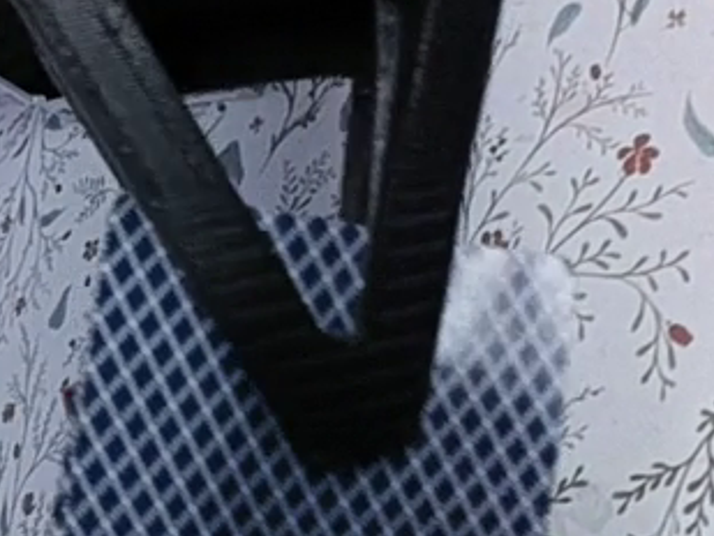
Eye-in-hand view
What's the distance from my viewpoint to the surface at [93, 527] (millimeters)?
91 millimeters
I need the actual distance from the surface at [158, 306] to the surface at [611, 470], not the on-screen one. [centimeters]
22.1 centimeters
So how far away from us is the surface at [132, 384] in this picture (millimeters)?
96 millimeters
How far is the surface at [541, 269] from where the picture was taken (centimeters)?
11.1 centimeters
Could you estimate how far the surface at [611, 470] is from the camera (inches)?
10.7 inches
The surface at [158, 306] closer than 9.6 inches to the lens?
yes
